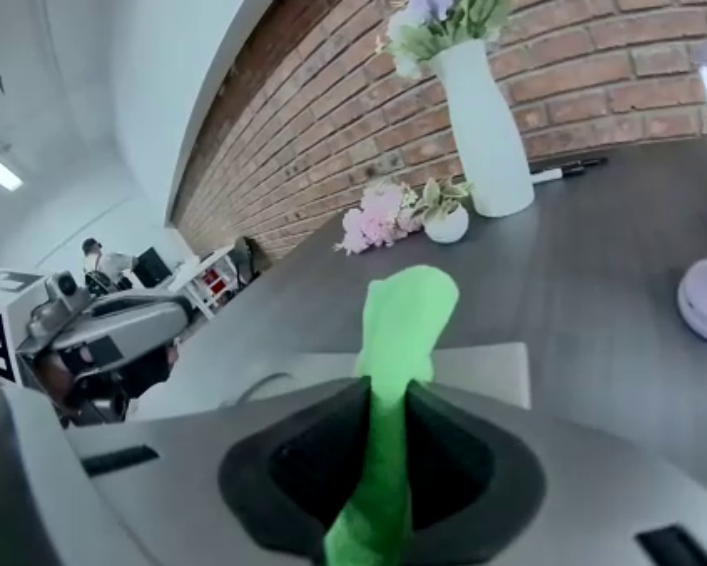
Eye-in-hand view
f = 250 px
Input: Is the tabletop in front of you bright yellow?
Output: No, the tabletop is dark grey.
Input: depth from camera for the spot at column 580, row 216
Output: Roughly 222 mm.
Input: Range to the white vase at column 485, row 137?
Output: Roughly 265 mm.
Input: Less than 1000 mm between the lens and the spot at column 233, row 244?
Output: No.
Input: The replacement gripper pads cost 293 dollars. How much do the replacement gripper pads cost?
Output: The replacement gripper pads cost 293 dollars.
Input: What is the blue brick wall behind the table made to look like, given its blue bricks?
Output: The bricks are reddish-brown, not blue.
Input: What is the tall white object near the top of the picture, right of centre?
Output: A vase with flowers.
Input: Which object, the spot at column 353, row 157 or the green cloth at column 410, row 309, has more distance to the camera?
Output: The spot at column 353, row 157.
